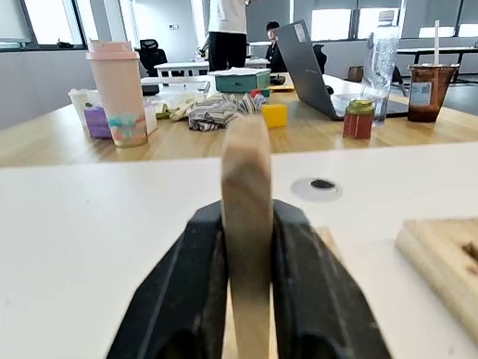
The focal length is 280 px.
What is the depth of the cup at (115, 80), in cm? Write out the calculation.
Real size ≈ 16.2 cm
Edges: (111, 42), (123, 146)
Size in the image = √((123 - 111)² + (146 - 42)²) = 105 px
Depth = focal length · real size / size in the image = 280 · 16.2 / 105 = 43.2 cm
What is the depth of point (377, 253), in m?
0.209
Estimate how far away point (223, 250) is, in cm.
7.8
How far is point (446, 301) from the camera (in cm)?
16.7
